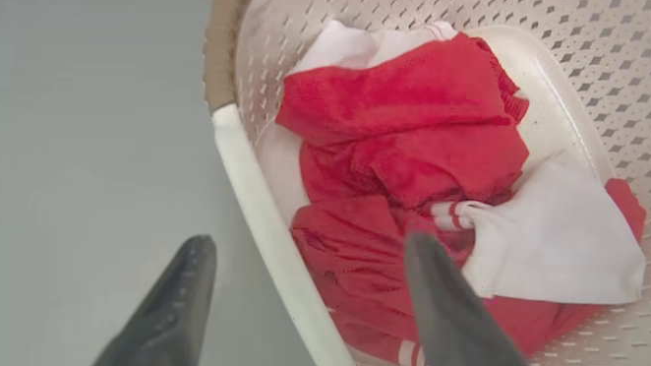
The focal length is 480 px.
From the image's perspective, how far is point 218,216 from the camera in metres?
0.32

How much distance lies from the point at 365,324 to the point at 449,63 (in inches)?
6.61

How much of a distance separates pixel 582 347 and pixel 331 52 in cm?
22.2

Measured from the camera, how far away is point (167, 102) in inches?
13.07

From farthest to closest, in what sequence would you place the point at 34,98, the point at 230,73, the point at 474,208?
the point at 34,98 → the point at 474,208 → the point at 230,73

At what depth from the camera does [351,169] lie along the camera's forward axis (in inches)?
11.61

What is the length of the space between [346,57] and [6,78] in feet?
0.74

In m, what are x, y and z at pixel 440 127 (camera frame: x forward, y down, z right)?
(0.283, -0.032, 0.066)

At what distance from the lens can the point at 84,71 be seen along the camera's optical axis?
1.077 ft

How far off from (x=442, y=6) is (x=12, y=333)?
341mm

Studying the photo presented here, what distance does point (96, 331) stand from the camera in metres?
0.29

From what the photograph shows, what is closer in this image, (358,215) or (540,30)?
(358,215)

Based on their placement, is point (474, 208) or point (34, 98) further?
point (34, 98)

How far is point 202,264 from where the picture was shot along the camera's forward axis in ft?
0.33

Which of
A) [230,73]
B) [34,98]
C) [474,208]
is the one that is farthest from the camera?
[34,98]

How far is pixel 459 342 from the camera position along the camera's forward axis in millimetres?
75

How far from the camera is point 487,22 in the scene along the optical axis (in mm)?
355

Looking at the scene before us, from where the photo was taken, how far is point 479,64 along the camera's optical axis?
0.31 meters

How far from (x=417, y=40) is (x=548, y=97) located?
0.420 feet

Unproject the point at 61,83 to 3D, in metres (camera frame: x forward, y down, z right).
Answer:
(0.324, -0.067, -0.176)

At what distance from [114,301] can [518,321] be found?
0.808 feet

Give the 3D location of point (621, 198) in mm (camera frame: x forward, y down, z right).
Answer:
(330, 11, 203)
